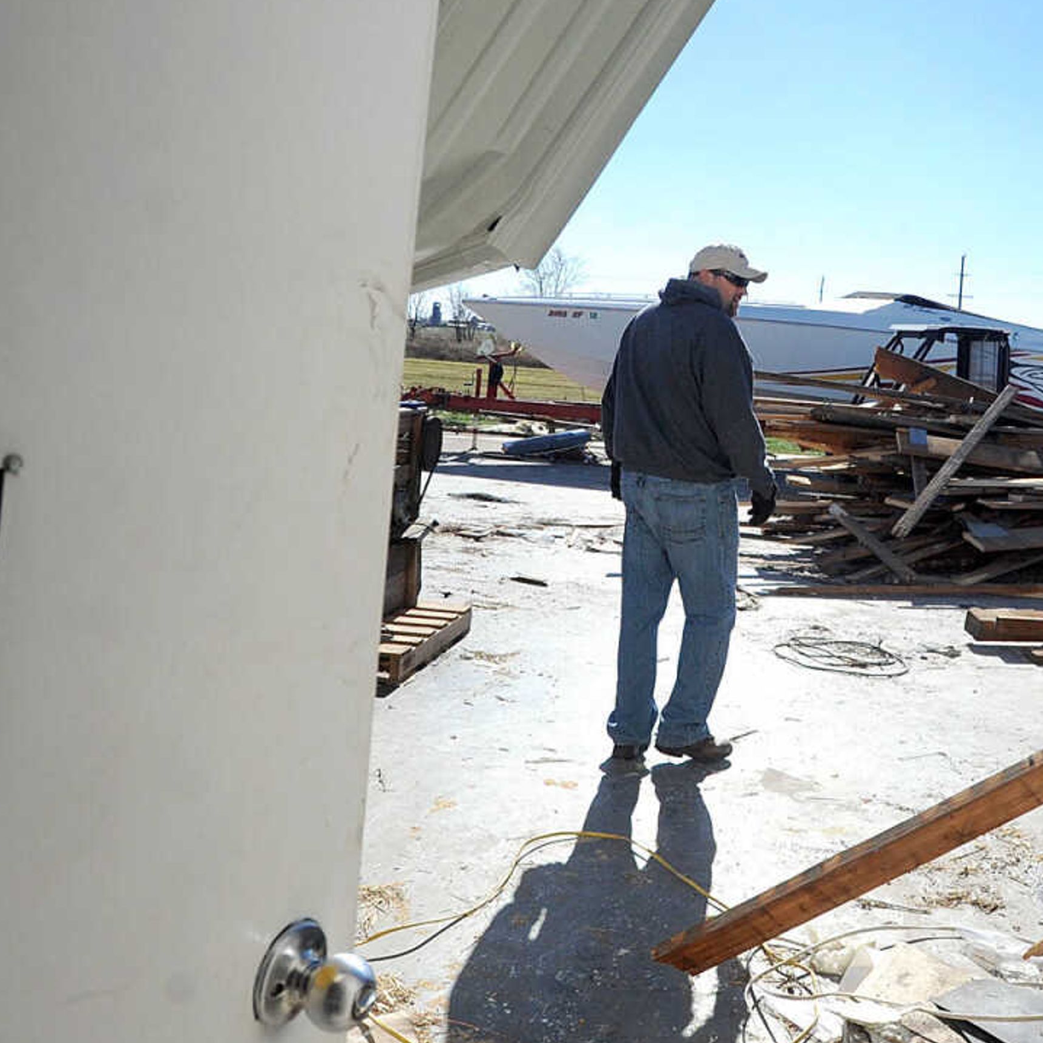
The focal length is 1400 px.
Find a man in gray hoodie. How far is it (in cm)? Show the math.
Position in the image: (681, 497)
Edges: (667, 753), (700, 251)
Size in the image = sqrt((700 - 667)**2 + (753 - 251)**2) = 503 px
True size ~ 175.4 cm
Distance = focal length * true size / size in the image = 1400 * 175.4 / 503 = 488.2 cm
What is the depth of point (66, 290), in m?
1.466
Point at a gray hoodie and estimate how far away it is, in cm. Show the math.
Position in the image: (686, 393)
Edges: (662, 290), (704, 481)
Size in the image = sqrt((704 - 662)**2 + (481 - 290)**2) = 196 px
True size ~ 68.0 cm
Distance = focal length * true size / size in the image = 1400 * 68.0 / 196 = 485.7 cm
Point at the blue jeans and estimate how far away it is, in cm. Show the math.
Position in the image: (646, 583)
Edges: (662, 744), (686, 481)
Size in the image = sqrt((686 - 662)**2 + (744 - 481)**2) = 264 px
True size ~ 91.8 cm
Distance = focal length * true size / size in the image = 1400 * 91.8 / 264 = 486.8 cm
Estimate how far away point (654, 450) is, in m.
4.862
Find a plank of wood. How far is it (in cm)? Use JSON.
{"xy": [1008, 793], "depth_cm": 303.6}
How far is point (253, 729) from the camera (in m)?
1.608
